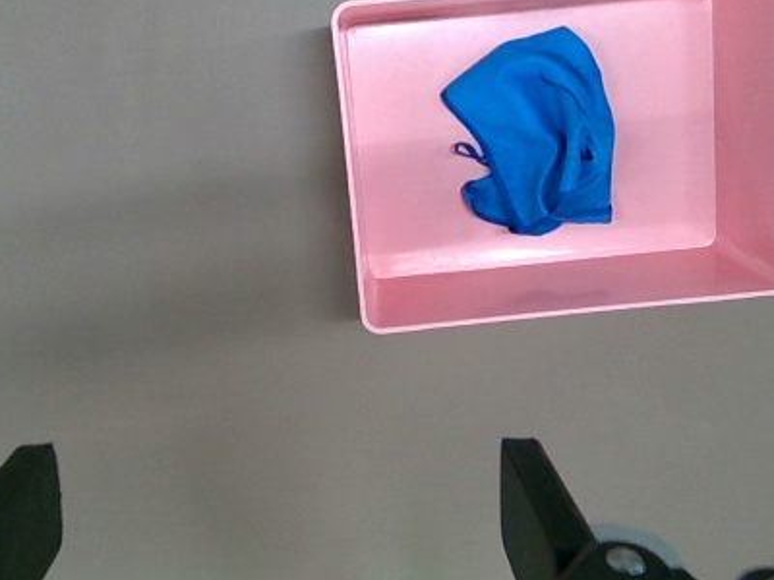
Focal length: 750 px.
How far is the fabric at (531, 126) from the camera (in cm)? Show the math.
True span ≈ 15.7 cm
Endpoints: (513, 41), (553, 228)
Span in pixels = √((553 - 513)² + (228 - 41)²) = 191 px
Depth = focal length × true span / span in pixels = 750 × 15.7 / 191 = 61.6 cm
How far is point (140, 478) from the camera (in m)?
0.686
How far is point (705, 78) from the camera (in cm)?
61.0
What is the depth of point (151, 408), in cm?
67.3
